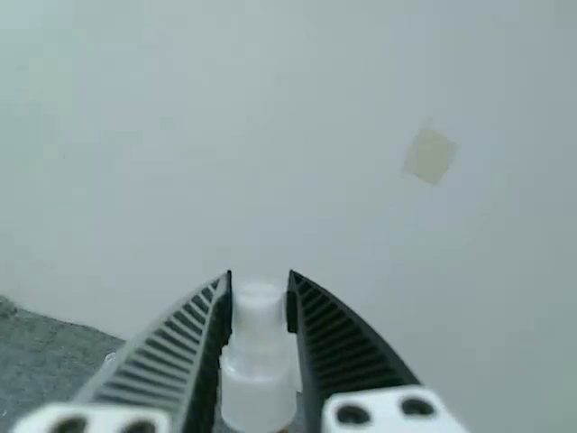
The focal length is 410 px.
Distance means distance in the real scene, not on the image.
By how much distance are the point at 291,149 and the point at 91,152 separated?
0.24m

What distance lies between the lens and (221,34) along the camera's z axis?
1.484 ft

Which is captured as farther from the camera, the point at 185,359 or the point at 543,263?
the point at 543,263

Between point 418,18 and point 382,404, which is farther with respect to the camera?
point 418,18

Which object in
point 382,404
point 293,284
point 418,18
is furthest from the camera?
point 418,18

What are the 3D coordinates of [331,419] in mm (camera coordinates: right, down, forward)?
(8, 34, 71)

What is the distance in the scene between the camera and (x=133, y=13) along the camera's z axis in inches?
17.54

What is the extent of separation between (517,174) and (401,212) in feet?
0.48

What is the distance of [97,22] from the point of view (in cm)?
44.8

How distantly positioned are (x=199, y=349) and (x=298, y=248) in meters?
0.43

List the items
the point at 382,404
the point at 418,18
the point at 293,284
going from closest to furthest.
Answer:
the point at 382,404 < the point at 293,284 < the point at 418,18

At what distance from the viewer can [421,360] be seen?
0.57 m

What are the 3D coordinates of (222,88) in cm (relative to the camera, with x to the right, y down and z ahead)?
(-7.4, -15.1, 46.9)

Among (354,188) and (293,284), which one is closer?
(293,284)

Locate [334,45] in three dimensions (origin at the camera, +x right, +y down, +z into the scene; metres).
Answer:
(0.053, -0.195, 0.457)

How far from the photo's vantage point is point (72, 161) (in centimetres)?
49.2

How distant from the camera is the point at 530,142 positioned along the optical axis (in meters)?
0.49

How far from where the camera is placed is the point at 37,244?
1.680 feet

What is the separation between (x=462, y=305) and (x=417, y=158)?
0.692 ft

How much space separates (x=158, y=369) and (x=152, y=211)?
443 millimetres

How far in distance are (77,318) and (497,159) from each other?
1.854 ft

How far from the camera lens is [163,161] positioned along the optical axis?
0.49 metres

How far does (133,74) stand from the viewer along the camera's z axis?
463 millimetres
